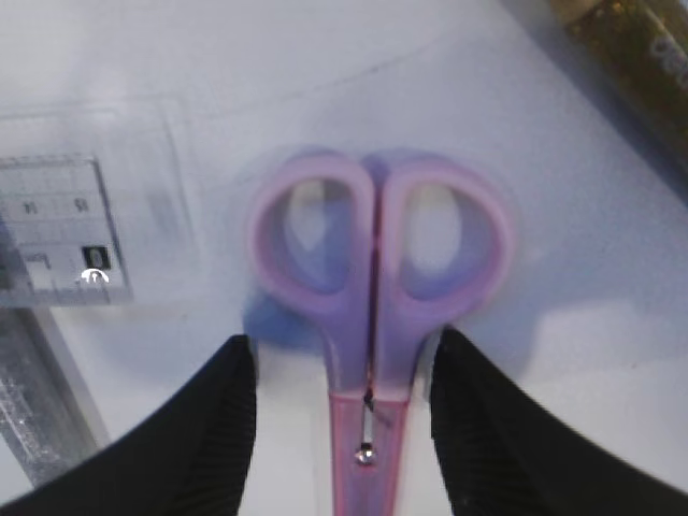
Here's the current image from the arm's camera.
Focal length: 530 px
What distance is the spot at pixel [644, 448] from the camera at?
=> Roughly 4.9 inches.
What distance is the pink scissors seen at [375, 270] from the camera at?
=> Roughly 4.3 inches.
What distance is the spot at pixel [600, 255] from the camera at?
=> Roughly 4.2 inches.
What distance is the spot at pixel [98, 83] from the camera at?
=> Roughly 4.0 inches.
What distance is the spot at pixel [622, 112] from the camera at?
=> Roughly 3.7 inches.
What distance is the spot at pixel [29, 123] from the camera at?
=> Roughly 4.2 inches.
